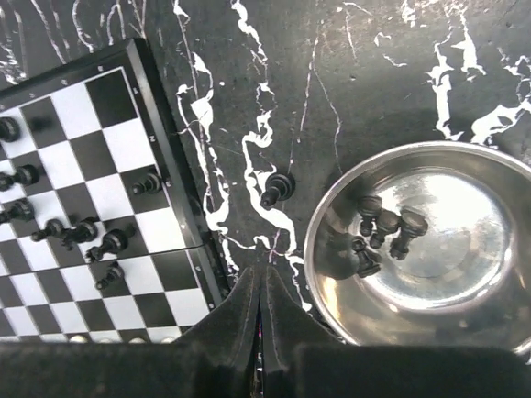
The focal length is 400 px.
<question>Which way does the board at [90, 110] have to go in the picture to reach the steel bowl at [481, 289]? Up or down?</question>
<answer>down</answer>
<question>Relative position in the image: is the steel bowl at [481, 289] right or left of the black pawn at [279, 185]?</question>
<answer>right</answer>
<question>From the camera's viewpoint, is the board at [90, 110] to the left of the gripper?</question>
<answer>Yes</answer>
<question>Which way does the board at [90, 110] have to go in the picture to reach the black pawn? Up or down?</question>
<answer>down</answer>
<question>Would a 6.2 cm advance of the gripper leave its fingertips short of the spot where they're even with the steel bowl at [481, 289]?</question>
<answer>No</answer>
